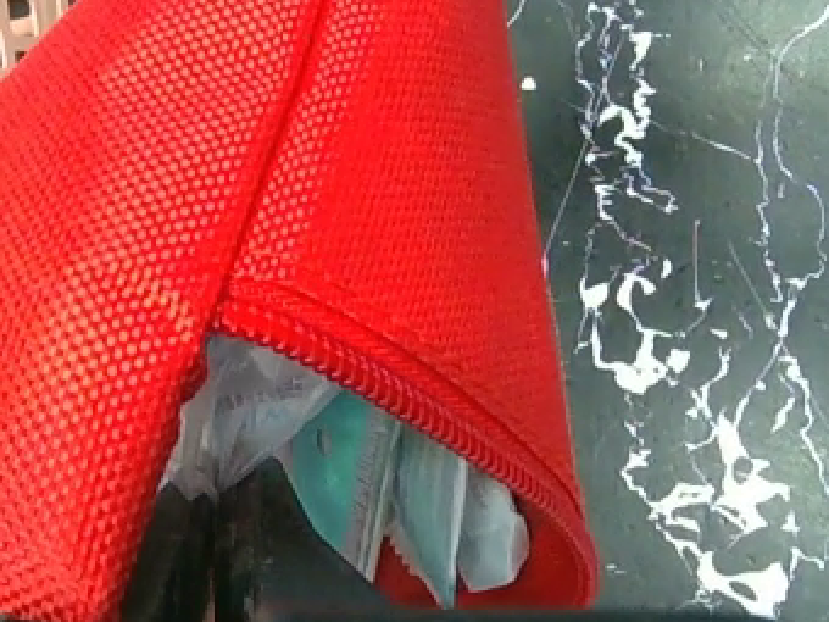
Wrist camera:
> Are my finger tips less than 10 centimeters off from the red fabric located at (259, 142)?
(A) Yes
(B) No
A
